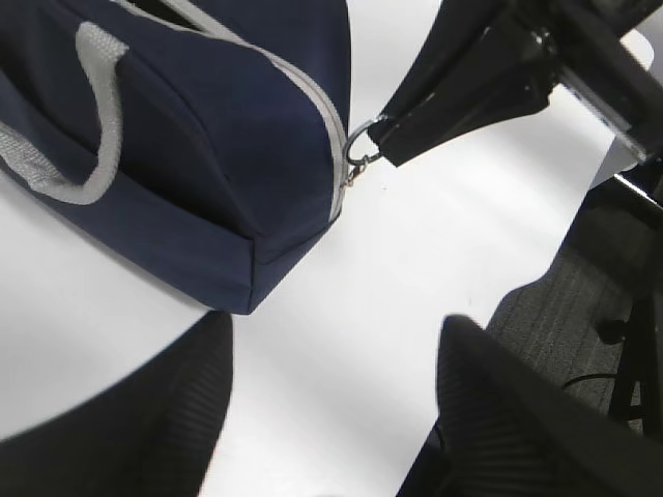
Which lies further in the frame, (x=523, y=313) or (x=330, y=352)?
(x=523, y=313)

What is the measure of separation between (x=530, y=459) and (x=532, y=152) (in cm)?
46.8

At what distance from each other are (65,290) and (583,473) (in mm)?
374

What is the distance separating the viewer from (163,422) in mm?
85

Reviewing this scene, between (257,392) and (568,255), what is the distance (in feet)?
3.559

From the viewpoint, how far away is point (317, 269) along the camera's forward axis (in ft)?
1.361

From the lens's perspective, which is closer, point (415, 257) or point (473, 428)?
point (473, 428)

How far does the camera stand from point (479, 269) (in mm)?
447

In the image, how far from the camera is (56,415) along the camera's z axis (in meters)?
0.072

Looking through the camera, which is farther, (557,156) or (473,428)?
(557,156)

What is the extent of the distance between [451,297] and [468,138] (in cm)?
16.0

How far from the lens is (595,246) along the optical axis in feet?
4.206

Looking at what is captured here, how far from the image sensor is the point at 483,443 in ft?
0.322

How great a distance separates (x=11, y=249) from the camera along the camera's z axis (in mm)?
368

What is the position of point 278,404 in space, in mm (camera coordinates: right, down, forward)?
(-39, 126, 374)

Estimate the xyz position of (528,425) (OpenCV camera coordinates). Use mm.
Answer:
(31, 31, 82)

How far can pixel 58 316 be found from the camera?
359mm

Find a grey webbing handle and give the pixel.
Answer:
[109,126]
